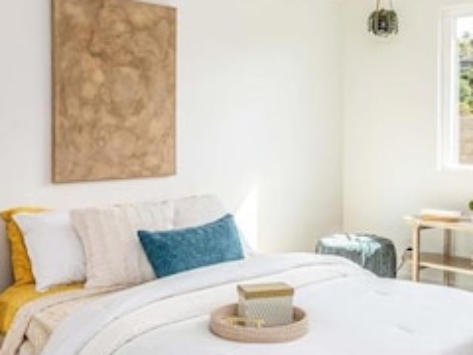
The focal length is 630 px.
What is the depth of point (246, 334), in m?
2.221
